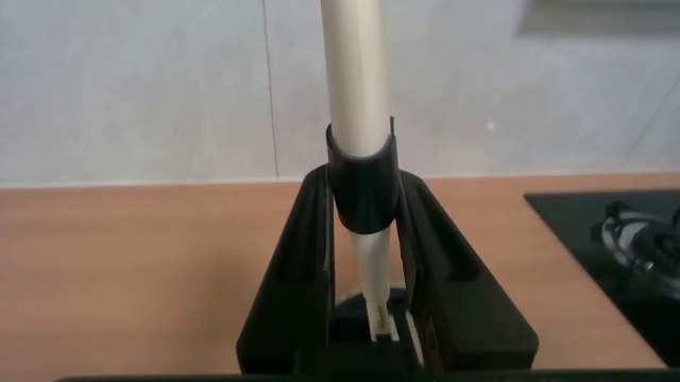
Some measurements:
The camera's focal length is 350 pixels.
If I'm looking through this camera, how far away is point (106, 360)? Answer in millimetres. Just the number. 402
If I'm looking through this camera, how far away is point (496, 25)? Answer in millimetres. Just the number. 504
If I'm looking through this camera, how far away is point (136, 120)? Answer in millimetres. Just the number. 630
